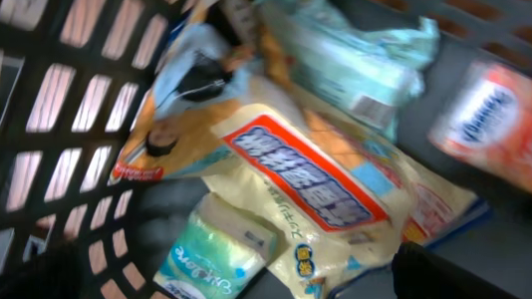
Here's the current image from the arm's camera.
If a hook dragged the barcode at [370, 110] horizontally until it lined up with the picture's centre, would it move left or right?

Left

Would a robot that believes the mint-green pack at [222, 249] is further left than the barcode in this view be mistaken?

No

